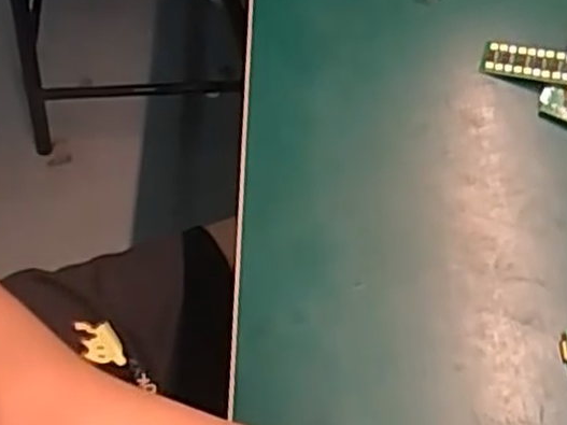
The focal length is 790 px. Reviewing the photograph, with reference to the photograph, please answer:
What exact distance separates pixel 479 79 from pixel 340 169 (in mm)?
82

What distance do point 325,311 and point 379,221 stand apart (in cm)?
4.7

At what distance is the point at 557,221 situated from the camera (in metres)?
0.343

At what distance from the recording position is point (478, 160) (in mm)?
355

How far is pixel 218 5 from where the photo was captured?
1.096 metres

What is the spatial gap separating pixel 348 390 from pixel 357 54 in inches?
6.35

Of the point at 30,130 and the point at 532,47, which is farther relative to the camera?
the point at 30,130

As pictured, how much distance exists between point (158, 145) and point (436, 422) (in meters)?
0.888

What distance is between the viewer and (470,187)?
1.153 feet

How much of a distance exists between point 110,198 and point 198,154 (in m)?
0.156

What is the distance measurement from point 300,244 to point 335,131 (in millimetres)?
59

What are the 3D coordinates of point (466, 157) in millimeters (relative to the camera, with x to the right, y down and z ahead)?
(84, -25, 357)

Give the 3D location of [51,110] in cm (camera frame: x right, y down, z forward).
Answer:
(-33.0, -14.7, 113.2)

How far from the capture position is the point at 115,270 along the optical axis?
53.8 centimetres

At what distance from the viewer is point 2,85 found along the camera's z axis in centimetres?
113.5

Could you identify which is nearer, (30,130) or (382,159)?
(382,159)

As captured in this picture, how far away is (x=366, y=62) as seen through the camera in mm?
382

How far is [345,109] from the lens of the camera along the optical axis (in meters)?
0.374

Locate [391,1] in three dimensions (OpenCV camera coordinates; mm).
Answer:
(55, -108, 392)

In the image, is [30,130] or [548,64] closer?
[548,64]

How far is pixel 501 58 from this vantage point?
1.222ft
